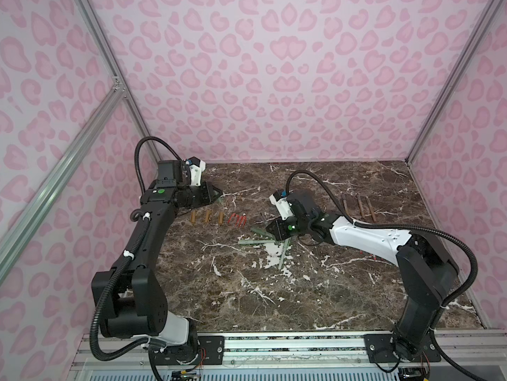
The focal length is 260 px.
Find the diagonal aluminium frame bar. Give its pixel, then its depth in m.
(9, 240), 0.542 m
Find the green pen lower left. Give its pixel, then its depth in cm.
(242, 241), 96.5 cm
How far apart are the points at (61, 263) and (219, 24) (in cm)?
83.4
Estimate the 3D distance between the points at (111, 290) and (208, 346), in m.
0.449
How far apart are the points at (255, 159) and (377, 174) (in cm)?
56.4
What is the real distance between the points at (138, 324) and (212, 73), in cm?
81.3
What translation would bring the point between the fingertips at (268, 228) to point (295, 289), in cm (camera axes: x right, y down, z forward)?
8.9, 19.9, -1.5
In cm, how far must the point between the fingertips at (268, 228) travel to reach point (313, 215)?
22.1
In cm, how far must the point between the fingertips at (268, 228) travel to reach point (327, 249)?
24.2
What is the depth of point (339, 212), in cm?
66.9
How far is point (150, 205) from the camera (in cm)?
57.4
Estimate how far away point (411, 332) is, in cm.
61.4
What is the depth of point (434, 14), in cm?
81.3
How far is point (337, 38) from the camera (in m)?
0.867
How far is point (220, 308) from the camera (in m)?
0.825
